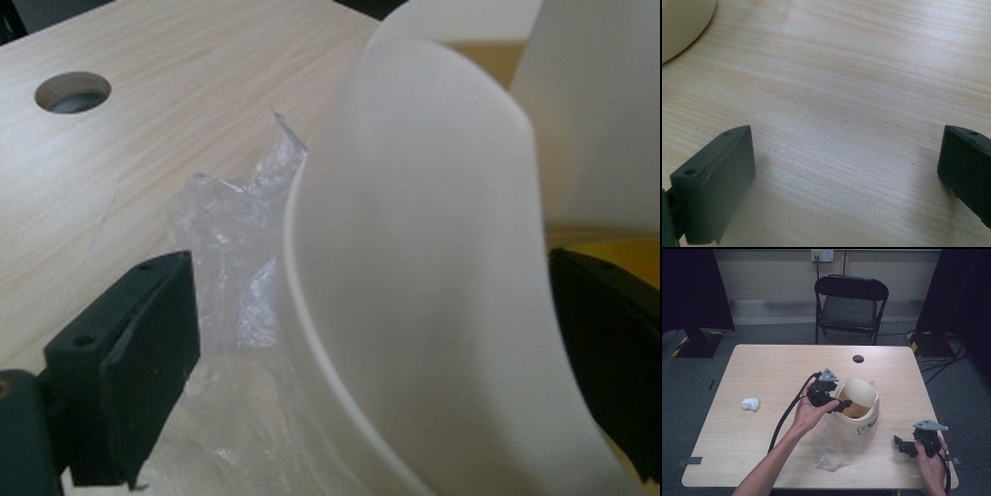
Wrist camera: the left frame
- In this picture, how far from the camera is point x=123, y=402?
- 2.6 inches
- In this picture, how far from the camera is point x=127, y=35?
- 14.7 inches
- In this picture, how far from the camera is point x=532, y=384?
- 2.1 inches
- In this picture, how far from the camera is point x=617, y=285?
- 3.1 inches
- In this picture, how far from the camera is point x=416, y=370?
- 2.4 inches
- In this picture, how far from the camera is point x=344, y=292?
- 2.8 inches
